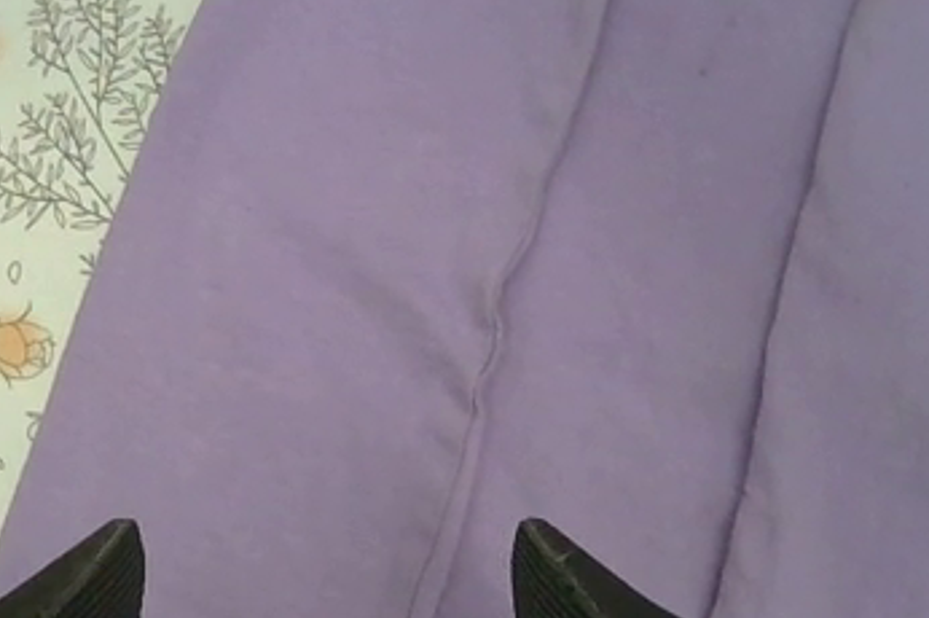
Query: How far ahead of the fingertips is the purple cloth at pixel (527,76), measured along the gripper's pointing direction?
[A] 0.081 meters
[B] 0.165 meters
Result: [B]
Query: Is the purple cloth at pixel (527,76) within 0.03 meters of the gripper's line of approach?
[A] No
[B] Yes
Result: [A]
